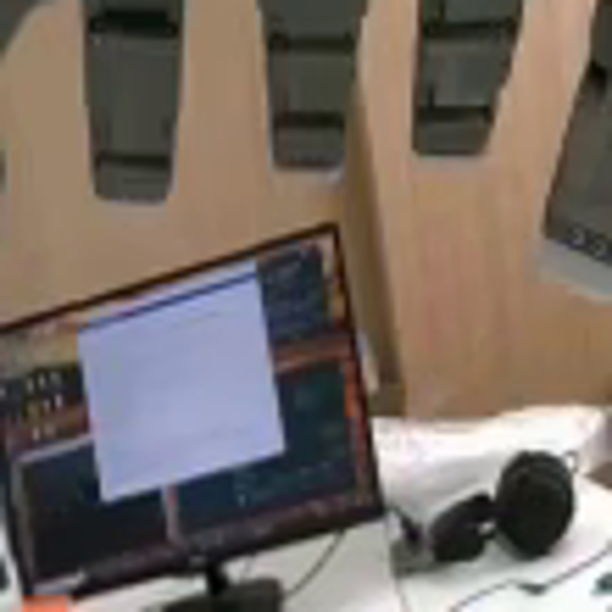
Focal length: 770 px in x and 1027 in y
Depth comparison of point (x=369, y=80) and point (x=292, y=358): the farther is point (x=369, y=80).
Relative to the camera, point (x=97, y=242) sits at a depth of 2.69 m.
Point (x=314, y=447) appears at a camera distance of 1.06 m.
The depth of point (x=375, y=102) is 2.62 m.
